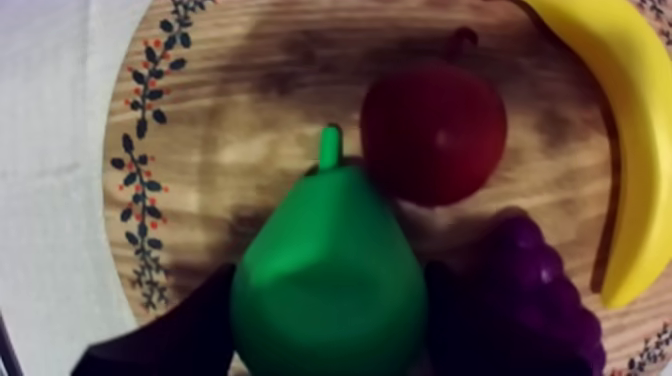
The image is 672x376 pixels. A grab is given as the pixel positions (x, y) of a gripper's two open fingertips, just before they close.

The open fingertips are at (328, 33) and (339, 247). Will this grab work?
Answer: No

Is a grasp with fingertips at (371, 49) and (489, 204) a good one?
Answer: Yes

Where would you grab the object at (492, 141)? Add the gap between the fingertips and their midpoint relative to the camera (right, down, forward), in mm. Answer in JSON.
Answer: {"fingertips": [[412, 43], [436, 230]], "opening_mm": 67, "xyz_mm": [28, -19, 133]}

